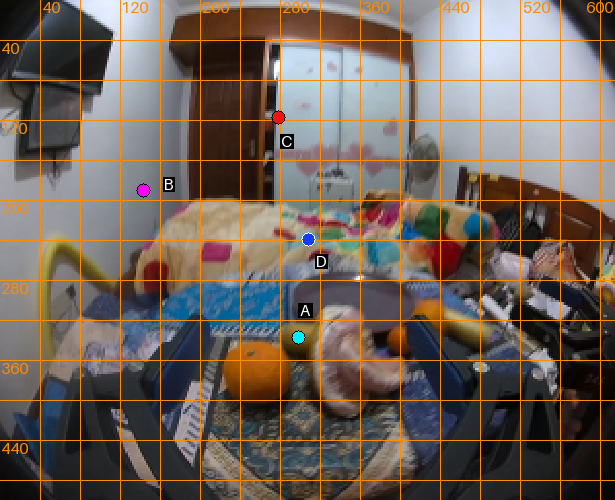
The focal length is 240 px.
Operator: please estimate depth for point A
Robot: 0.26 metres
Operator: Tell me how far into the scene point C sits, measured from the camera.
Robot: 1.95 metres
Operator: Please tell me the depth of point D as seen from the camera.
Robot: 0.68 metres
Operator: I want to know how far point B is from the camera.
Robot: 1.60 metres
